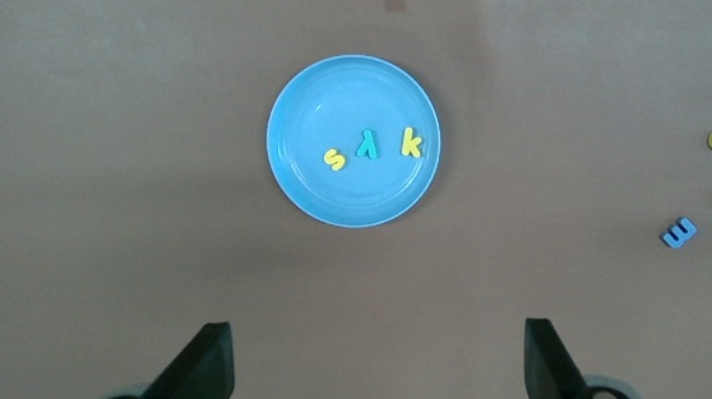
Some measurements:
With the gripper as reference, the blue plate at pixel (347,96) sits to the left.
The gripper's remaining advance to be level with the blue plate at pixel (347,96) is 41.7 centimeters.
